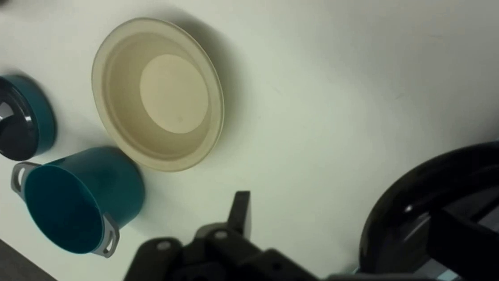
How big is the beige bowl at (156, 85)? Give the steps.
Real span ≈ 15.6 cm
Edges: (122, 23), (193, 165)
Span in the image = √((193 - 122)² + (165 - 23)²) = 159 px
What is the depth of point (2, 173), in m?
0.52
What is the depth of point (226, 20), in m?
0.33
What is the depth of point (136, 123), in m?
0.38
